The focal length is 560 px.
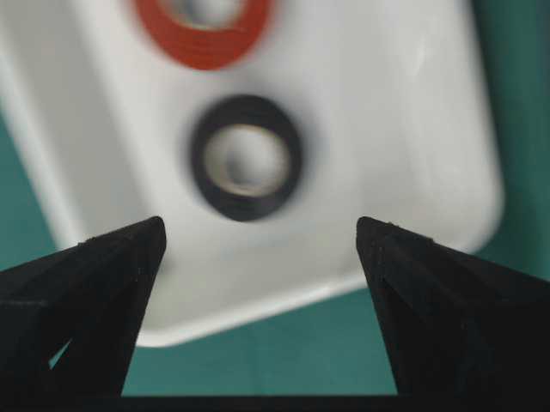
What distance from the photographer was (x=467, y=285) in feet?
0.320

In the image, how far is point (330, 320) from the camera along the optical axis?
0.335 m

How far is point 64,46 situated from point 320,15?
0.131 metres

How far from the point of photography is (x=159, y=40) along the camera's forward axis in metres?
0.265

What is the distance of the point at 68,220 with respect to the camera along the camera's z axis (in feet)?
0.834

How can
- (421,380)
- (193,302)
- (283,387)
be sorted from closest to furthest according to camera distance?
(421,380), (193,302), (283,387)

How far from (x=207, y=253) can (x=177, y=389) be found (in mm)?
84

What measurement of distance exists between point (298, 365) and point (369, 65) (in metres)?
0.180

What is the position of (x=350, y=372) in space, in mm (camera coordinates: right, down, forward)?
(49, 98, 346)

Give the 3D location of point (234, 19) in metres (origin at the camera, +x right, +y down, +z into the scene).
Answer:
(-0.018, -0.094, 0.268)

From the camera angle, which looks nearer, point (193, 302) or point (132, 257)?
point (132, 257)

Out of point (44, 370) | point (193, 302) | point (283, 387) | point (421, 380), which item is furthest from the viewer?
point (283, 387)

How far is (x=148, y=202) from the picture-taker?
0.298 metres

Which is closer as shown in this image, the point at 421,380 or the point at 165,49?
the point at 421,380

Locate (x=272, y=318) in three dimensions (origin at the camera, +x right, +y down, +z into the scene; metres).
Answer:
(0.001, 0.061, 0.328)

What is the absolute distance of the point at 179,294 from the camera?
0.972ft

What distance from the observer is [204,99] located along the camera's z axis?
0.292m

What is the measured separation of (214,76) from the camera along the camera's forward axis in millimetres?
290

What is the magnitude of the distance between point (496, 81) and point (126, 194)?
0.714 feet

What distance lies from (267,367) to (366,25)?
0.204 m

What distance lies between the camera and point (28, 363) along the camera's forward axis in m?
0.082

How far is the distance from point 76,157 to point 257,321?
136 millimetres
